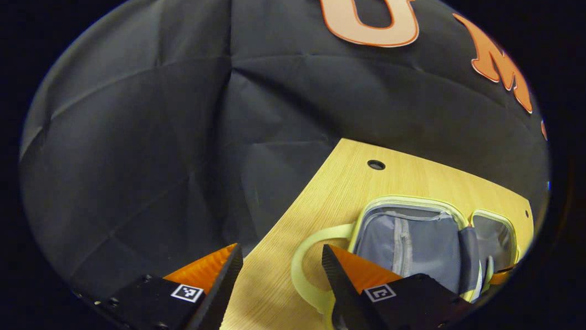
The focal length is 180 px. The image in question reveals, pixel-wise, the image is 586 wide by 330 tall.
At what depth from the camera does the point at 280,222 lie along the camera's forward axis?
11.74 inches

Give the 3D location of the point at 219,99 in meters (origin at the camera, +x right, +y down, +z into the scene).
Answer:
(-0.240, -0.250, 0.507)

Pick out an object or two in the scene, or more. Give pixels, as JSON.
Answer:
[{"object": "table", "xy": [266, 312]}]

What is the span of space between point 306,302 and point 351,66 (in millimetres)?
630

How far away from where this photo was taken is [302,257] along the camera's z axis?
22.2cm

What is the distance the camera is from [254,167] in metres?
0.667

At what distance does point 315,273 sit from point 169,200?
0.458 m

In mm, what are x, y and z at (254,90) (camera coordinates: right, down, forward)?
(-128, -293, 544)

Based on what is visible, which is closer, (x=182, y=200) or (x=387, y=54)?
(x=387, y=54)

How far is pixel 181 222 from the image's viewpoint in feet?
1.522

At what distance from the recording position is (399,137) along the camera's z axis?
20.34 inches

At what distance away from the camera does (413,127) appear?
466 millimetres

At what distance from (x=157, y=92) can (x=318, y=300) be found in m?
0.565

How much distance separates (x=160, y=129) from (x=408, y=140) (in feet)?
2.471

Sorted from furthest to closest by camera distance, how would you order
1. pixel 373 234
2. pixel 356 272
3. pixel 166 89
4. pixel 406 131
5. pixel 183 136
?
pixel 406 131
pixel 183 136
pixel 166 89
pixel 373 234
pixel 356 272

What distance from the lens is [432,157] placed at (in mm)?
487

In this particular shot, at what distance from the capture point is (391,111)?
47.5cm
